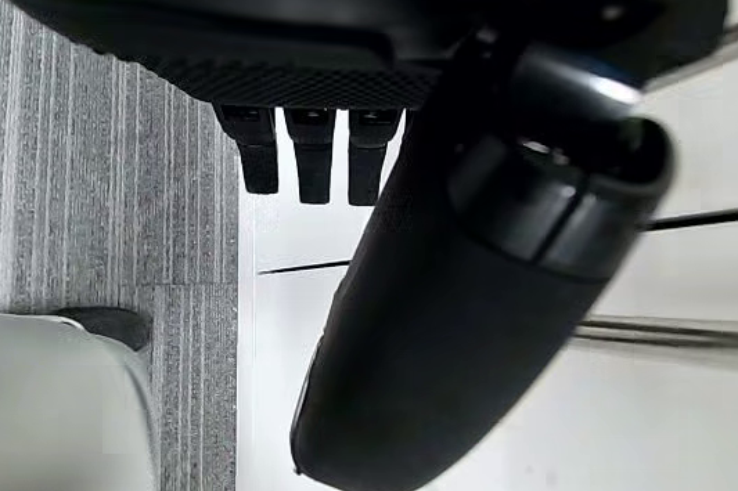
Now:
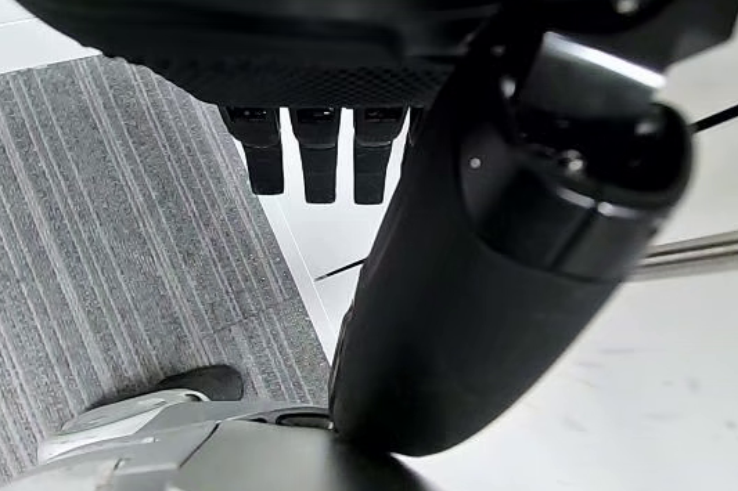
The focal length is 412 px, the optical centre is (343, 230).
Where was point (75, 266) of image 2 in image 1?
[27, 161]
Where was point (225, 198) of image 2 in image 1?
[206, 162]
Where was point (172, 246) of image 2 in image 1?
[133, 184]
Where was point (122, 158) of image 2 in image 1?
[123, 81]
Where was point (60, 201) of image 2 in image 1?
[42, 94]
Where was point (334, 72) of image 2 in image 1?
on the gripper
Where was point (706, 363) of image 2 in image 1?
[589, 455]
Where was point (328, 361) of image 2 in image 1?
[237, 359]
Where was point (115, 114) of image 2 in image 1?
hidden
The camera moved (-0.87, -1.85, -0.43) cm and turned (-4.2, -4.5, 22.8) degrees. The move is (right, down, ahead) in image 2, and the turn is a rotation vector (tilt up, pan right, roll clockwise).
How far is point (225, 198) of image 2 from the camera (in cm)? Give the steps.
In image 1: (206, 162)
Lens distortion: small
With the camera's turn undone = (206, 162) rotated by (4.2, 4.5, -22.8) degrees = (218, 185)
Shift in y = 185 - 198 = -13 px
Pixels from centre = 185 - 230 = -45 px
Depth = (focal length · move down - pixels from centre · move ahead) / shift = (412 · (-1.85) - (-45) · (-0.43)) / (-13) = (-762.2 - 19.35) / (-13) = -781.55 / (-13) = 60.1 cm
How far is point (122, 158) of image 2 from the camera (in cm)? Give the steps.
In image 1: (123, 81)
Lens distortion: small
With the camera's turn undone = (123, 81) rotated by (4.2, 4.5, -22.8) degrees = (113, 144)
Shift in y = 144 - 158 = -14 px
Pixels from centre = 144 - 230 = -86 px
Depth = (focal length · move down - pixels from centre · move ahead) / shift = (412 · (-1.85) - (-86) · (-0.43)) / (-14) = (-762.2 - 36.98) / (-14) = -799.18 / (-14) = 57.1 cm
